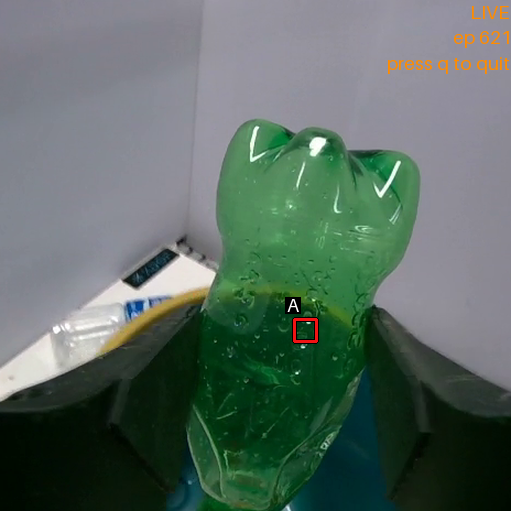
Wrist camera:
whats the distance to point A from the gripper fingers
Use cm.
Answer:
2.1 centimeters
